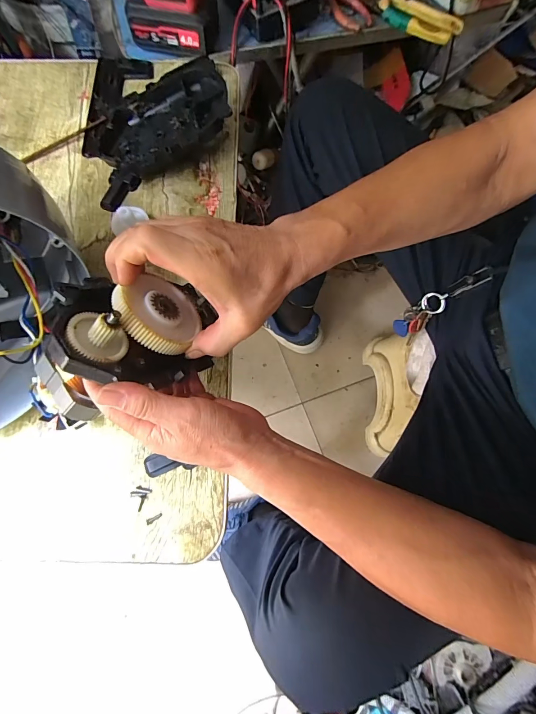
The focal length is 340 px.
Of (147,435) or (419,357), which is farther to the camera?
(419,357)

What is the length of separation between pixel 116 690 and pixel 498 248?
1.065m

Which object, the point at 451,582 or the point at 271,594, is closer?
the point at 451,582

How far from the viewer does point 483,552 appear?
25.9cm

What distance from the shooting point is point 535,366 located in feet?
1.022

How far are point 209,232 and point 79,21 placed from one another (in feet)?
2.855

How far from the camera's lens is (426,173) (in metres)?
0.311

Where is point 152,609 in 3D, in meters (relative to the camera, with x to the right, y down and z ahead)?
(-0.266, 0.579, 0.789)

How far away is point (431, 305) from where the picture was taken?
1.648ft

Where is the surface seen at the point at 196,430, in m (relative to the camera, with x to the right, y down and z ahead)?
(-0.053, 0.054, 0.253)

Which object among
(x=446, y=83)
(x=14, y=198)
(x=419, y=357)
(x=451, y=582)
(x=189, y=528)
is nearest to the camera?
(x=451, y=582)

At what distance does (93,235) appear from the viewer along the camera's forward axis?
17.37 inches

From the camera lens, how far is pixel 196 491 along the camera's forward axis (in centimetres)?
35.9

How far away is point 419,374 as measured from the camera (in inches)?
23.66

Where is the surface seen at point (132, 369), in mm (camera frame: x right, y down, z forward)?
(-120, 11, 305)

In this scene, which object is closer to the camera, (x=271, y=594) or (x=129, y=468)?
(x=271, y=594)

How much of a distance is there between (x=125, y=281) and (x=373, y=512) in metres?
0.259

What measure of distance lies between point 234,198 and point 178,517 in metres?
0.390

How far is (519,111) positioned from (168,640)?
104.7cm

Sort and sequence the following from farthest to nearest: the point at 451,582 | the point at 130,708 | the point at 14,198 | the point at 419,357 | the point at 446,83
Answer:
the point at 446,83, the point at 130,708, the point at 419,357, the point at 14,198, the point at 451,582

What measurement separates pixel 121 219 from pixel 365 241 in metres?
0.288

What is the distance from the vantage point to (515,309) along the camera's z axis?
1.072 ft

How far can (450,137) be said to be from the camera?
32.2 cm
